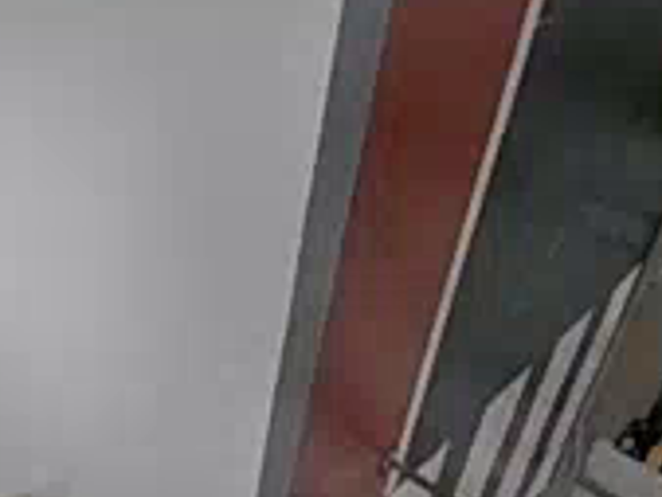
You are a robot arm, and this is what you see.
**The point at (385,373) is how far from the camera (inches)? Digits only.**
129.5

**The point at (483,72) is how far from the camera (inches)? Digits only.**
112.4

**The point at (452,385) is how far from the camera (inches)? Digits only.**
157.7

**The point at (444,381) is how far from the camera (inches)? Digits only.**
152.2

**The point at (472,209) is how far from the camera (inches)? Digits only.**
129.0

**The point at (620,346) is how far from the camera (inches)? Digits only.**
280.2

